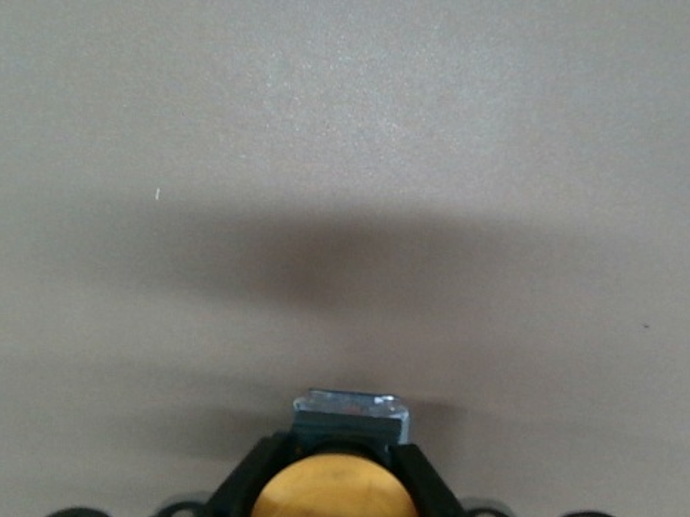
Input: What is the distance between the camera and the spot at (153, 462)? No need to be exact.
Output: 8 in.
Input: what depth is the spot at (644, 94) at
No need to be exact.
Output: 7 in.
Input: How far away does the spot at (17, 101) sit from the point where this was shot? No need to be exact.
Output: 8 in.
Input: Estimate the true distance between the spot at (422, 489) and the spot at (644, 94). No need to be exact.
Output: 6 in.
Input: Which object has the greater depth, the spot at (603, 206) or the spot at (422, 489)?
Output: The spot at (603, 206).
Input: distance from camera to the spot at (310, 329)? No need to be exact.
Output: 8 in.
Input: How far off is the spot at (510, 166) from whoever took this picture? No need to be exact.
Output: 7 in.
